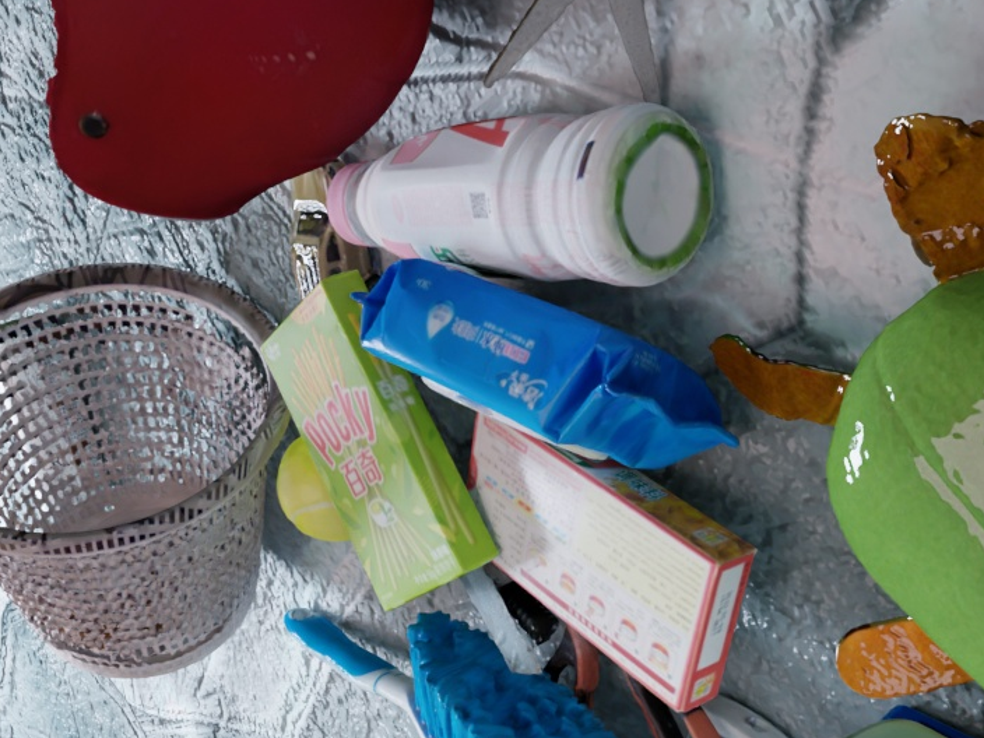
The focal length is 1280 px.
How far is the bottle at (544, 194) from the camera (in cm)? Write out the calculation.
Endpoints: (327, 194), (712, 194)
Physical size ≈ 16.4 cm
Size in the image = 712 − 327 = 385 px
Depth = focal length × physical size ÷ size in the image = 1280 × 16.4 ÷ 385 = 54.5 cm
